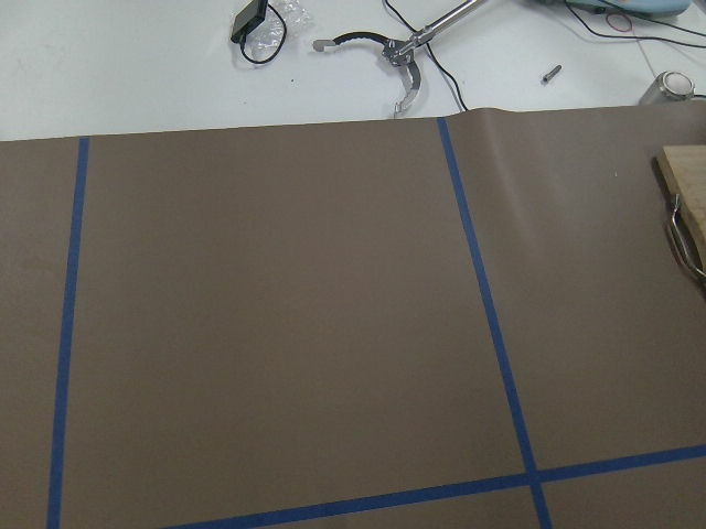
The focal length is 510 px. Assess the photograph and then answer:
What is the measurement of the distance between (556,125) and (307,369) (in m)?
0.413

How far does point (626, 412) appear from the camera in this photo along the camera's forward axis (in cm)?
47.9

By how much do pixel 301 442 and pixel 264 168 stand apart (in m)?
0.288

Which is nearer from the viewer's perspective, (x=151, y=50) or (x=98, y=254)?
(x=98, y=254)

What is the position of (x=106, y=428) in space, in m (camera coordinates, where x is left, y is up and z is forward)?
(0.212, -0.138, 0.440)

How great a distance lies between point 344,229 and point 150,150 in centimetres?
23.0

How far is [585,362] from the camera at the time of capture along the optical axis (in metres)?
0.497

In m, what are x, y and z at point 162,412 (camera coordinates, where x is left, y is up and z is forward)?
(0.167, -0.127, 0.449)

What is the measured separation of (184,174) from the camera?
21.57 inches

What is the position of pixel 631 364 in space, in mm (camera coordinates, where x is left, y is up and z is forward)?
(-270, -94, 499)

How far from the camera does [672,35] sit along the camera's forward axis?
851mm

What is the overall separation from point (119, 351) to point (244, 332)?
0.112 metres

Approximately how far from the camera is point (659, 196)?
581 millimetres

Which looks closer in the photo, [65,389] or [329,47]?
[65,389]

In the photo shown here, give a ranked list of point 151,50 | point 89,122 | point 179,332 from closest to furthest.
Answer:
point 179,332, point 89,122, point 151,50

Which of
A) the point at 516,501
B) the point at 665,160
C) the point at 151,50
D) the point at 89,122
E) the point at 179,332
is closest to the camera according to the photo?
the point at 516,501

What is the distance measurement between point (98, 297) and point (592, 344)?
1.574 ft

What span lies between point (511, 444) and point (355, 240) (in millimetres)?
243

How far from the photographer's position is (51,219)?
515 millimetres

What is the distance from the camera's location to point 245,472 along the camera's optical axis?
435mm

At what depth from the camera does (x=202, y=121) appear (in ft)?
2.302

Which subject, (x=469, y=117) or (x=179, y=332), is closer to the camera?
(x=179, y=332)

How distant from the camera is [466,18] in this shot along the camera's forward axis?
0.826 meters
